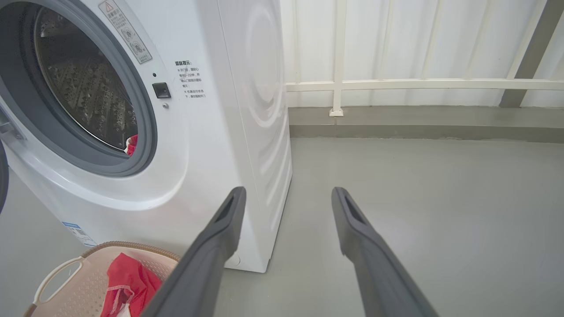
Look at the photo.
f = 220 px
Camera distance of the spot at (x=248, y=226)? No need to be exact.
About 44 cm from the camera.

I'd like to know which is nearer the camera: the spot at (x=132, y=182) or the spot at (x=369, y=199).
That's the spot at (x=132, y=182).

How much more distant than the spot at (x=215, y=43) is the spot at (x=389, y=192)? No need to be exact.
Close to 52 cm.

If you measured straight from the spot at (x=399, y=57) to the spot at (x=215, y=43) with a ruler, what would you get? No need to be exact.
Around 109 cm.

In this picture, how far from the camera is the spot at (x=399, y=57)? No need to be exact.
Roughly 104 cm from the viewpoint.

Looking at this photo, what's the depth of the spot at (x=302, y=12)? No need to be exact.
The spot at (x=302, y=12) sits about 102 cm away.

